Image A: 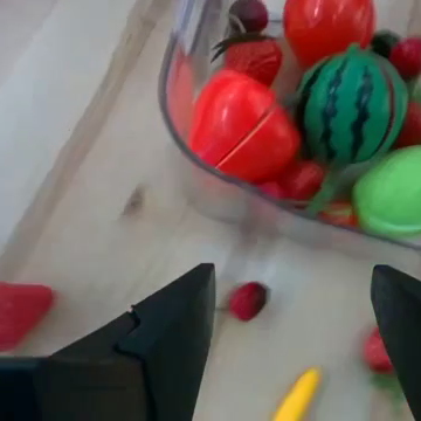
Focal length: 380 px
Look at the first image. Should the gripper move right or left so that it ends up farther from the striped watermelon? left
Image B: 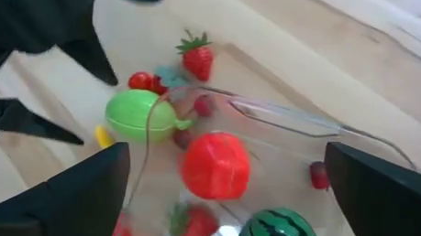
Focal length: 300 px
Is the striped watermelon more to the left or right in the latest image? right
